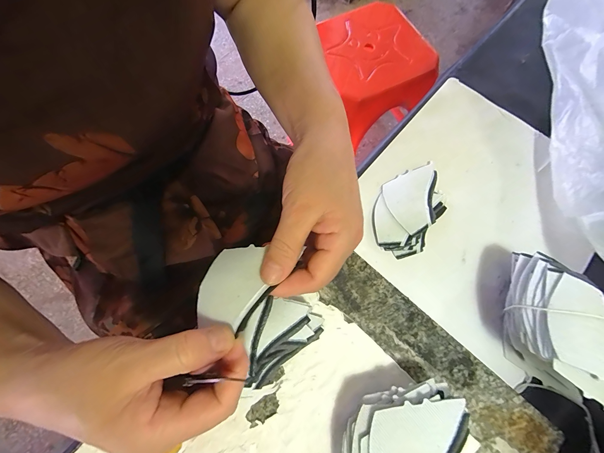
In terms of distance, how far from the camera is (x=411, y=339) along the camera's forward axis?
0.261 m

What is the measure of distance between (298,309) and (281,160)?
30.5 cm

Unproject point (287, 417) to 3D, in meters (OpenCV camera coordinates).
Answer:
(-0.013, 0.170, 0.244)

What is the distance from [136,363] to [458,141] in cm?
41.6

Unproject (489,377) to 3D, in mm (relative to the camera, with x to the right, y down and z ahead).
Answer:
(169, 136, 247)

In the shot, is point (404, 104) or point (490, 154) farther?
point (404, 104)

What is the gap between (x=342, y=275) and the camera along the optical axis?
11.11 inches

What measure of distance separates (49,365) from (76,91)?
16.5 cm

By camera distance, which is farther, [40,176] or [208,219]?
[208,219]

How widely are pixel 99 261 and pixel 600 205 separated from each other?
21.25 inches

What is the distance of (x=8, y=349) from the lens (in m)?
0.177

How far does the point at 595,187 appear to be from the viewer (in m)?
0.279

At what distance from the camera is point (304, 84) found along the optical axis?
0.233m

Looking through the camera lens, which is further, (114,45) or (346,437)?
(346,437)

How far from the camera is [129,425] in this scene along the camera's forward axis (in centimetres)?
14.9

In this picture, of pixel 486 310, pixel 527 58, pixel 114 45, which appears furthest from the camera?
pixel 527 58

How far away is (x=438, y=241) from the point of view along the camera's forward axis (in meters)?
0.320

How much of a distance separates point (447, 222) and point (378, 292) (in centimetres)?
13.2

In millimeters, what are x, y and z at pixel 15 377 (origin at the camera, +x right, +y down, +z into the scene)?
(-164, 86, 157)

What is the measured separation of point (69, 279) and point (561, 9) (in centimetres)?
81.9

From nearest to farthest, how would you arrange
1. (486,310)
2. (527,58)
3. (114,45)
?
1. (114,45)
2. (486,310)
3. (527,58)

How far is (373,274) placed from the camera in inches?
11.08

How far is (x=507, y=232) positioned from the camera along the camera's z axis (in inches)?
12.67
